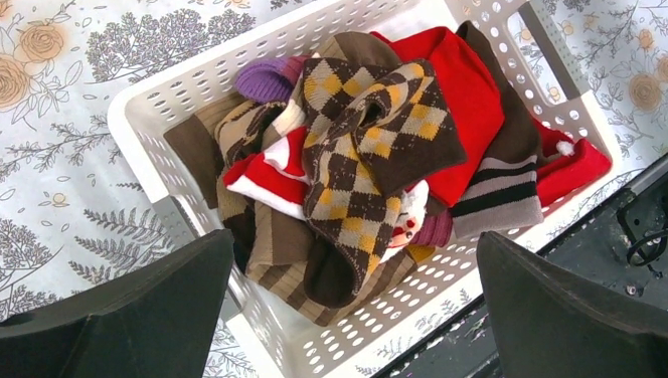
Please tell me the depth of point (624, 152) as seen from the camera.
40.5 centimeters.
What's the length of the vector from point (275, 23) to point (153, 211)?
16.5 centimeters.
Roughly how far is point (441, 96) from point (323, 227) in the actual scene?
12.7 centimeters.
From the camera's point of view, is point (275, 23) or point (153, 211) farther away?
Point (153, 211).
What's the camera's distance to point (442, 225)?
32.1 centimeters.
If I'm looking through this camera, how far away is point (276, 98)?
29.4 centimeters.
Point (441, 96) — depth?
30.2 centimeters.
